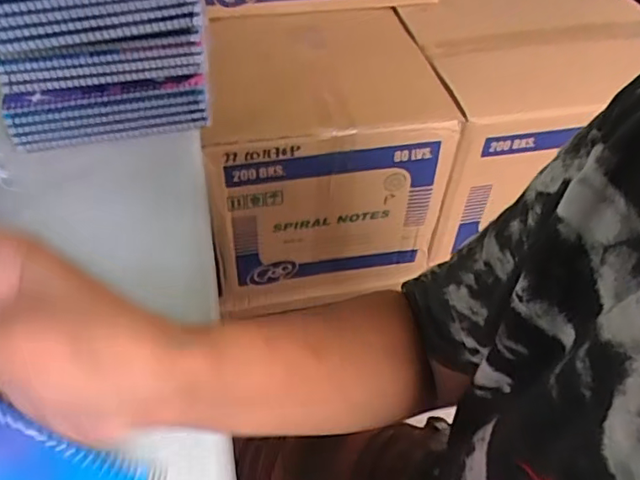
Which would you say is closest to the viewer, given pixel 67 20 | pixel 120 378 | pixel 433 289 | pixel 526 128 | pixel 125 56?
pixel 120 378

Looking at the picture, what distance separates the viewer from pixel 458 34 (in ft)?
2.759

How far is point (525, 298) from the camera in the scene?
0.251 meters

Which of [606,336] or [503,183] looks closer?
[606,336]

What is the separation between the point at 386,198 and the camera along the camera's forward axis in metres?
0.764

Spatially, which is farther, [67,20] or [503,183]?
[503,183]

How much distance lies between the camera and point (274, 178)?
2.280 ft

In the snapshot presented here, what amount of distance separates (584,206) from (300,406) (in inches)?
6.28

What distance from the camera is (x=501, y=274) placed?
11.11 inches

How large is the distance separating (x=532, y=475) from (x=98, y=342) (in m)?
0.190

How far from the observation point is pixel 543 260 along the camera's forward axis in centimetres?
24.3

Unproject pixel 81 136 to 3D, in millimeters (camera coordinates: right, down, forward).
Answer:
(-247, -107, 572)

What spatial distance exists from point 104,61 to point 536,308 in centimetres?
46.7

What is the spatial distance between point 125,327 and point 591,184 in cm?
19.1

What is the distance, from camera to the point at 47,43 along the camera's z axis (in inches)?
19.48

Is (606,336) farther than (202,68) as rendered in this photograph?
No

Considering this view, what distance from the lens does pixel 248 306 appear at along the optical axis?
878mm

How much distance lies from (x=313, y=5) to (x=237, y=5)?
0.118m

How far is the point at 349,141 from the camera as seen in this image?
684mm

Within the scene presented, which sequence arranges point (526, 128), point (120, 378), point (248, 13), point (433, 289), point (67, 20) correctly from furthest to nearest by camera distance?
1. point (248, 13)
2. point (526, 128)
3. point (67, 20)
4. point (433, 289)
5. point (120, 378)

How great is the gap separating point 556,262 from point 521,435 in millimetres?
83

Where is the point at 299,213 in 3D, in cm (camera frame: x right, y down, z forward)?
(-2.8, -3.6, 75.4)

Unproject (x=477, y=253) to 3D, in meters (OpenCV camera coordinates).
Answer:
(0.086, 0.007, 0.305)
